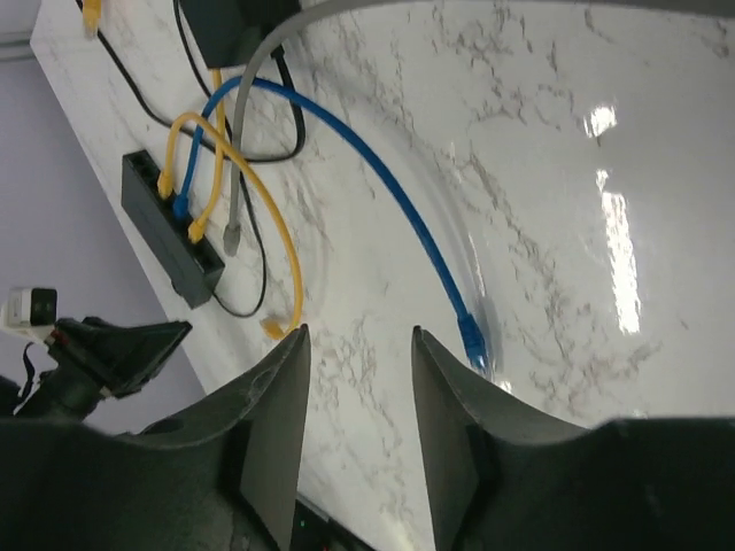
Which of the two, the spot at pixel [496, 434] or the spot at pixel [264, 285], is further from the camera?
the spot at pixel [264, 285]
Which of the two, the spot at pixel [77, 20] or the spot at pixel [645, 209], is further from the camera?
the spot at pixel [77, 20]
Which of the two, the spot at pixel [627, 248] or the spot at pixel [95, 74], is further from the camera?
the spot at pixel [95, 74]
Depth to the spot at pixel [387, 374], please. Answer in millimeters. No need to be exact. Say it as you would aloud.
three hundred forty millimetres
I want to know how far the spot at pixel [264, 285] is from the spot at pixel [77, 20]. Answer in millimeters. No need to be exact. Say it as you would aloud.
three hundred forty-four millimetres
